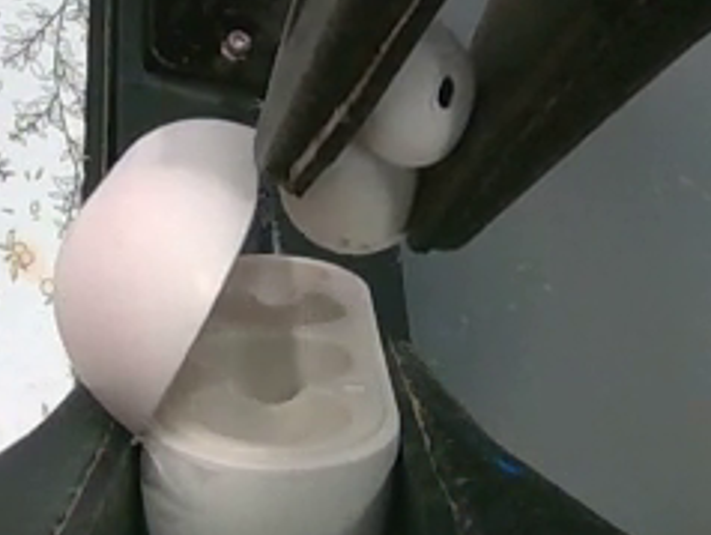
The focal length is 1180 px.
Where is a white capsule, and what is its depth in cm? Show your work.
Pixel: (419, 118)
Opposite edges: (392, 161), (464, 52)
Size in the image = √((464 − 392)² + (161 − 52)²) = 131 px
Real size ≈ 1.3 cm
Distance from the camera = focal length × real size ÷ size in the image = 1180 × 1.3 ÷ 131 = 11.7 cm
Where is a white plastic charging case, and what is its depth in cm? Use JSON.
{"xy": [240, 360], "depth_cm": 11.6}
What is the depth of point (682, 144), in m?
0.590
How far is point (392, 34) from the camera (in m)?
0.100
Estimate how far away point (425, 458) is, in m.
0.104
